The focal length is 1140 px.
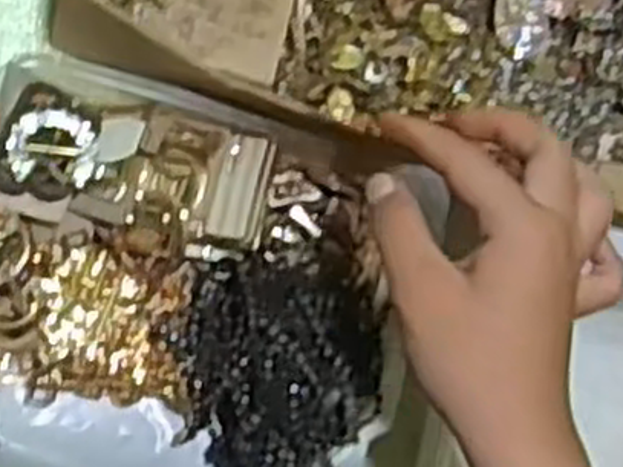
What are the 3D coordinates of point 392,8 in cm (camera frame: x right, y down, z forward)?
(3.7, -10.7, 56.7)

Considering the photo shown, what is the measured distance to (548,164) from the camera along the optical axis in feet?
1.429

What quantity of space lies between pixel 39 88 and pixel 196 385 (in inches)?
5.97

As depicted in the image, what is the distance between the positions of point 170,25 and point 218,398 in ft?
0.589

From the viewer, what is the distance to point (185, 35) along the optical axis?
551 millimetres

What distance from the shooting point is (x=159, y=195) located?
0.500m

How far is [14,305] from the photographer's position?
19.25 inches

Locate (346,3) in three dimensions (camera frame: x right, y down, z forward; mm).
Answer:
(15, -109, 563)

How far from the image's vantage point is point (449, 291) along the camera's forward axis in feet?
1.315

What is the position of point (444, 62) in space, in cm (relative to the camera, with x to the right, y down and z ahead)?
(6.2, -8.1, 56.7)

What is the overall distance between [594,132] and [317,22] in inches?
5.73

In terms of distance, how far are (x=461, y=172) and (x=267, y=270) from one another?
0.450 ft

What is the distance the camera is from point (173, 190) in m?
0.501

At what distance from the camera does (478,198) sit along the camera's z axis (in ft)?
1.359

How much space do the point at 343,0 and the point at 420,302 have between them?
0.216 meters

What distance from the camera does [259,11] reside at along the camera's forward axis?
0.555 metres

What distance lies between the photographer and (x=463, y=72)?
0.567 meters
